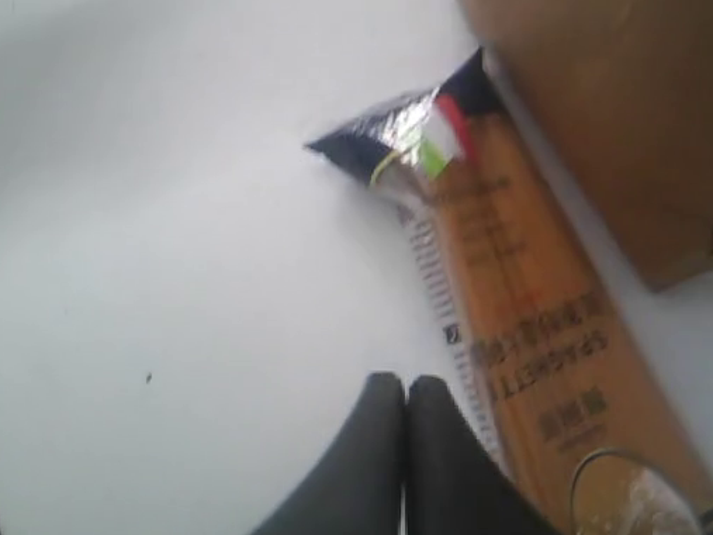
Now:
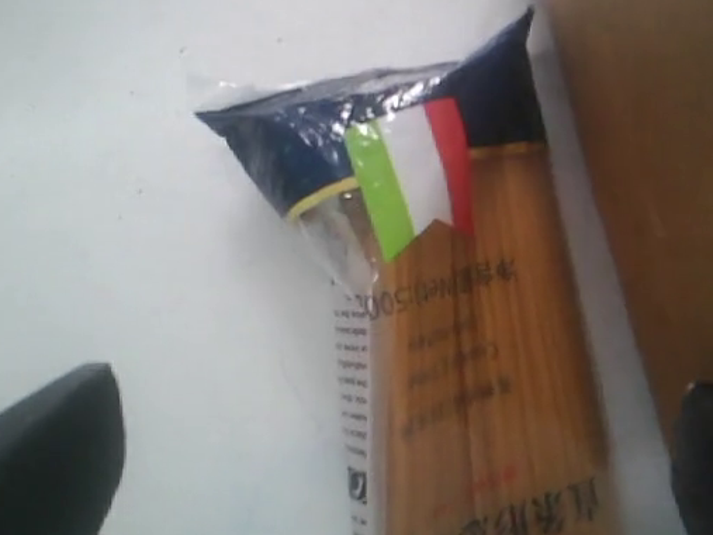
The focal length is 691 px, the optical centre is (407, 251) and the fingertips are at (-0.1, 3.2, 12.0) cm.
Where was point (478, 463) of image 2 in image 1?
[518, 289]
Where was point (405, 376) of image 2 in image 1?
[459, 238]
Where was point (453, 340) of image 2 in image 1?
[482, 220]
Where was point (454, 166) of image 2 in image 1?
[459, 128]
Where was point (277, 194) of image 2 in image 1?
[362, 172]
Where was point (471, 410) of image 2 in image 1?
[504, 258]
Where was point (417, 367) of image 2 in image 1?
[465, 233]
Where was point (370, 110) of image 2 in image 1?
[403, 113]
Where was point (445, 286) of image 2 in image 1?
[469, 191]
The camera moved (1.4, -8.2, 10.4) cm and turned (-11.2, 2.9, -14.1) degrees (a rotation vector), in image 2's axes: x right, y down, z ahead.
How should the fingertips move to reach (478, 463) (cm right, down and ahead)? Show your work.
Match in image 1: (518, 289)
Lens distortion: small
Corrected for the turn = (518, 289) rotated by (11.2, -2.9, 14.1) degrees = (487, 177)
Shift in y = 177 − 463 = -286 px
Pixels from centre = 177 − 251 = -74 px
Depth = (focal length × move down − pixels from centre × move ahead) / shift = (691 × (-8.2) − (-74) × 10.4) / (-286) = (-5666.2 − (-769.6)) / (-286) = -4896.6 / (-286) = 17.1 cm
Right of the camera = (x − centre x) × depth / focal length = (478 − 407) × 17.1 / 691 = 1.8 cm
Down from the camera = (y − centre y) × depth / focal length = (463 − 251) × 17.1 / 691 = 5.2 cm
From the fingertips = (right, down, depth) − fingertips = (1.8, 5.2, 17.1) − (-0.1, 3.2, 12.0) = (1.9, 2.0, 5.1) cm
Is that point where the fingertips would close? no
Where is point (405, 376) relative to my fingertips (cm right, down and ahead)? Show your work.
Match in image 1: (459, 238)
Lens distortion: small
Corrected for the turn = (459, 238) rotated by (11.2, -2.9, 14.1) degrees = (443, 111)
Shift in y = 111 − 376 = -265 px
Pixels from centre = 111 − 251 = -140 px
Depth = (focal length × move down − pixels from centre × move ahead) / shift = (691 × (-8.2) − (-140) × 10.4) / (-265) = (-5666.2 − (-1456)) / (-265) = -4210.2 / (-265) = 15.9 cm
Right of the camera = (x − centre x) × depth / focal length = (405 − 407) × 15.9 / 691 = 0.0 cm
Down from the camera = (y − centre y) × depth / focal length = (376 − 251) × 15.9 / 691 = 2.9 cm
From the fingertips = (right, down, depth) − fingertips = (0.0, 2.9, 15.9) − (-0.1, 3.2, 12.0) = (0.1, -0.3, 3.9) cm
Is that point where the fingertips would close? no
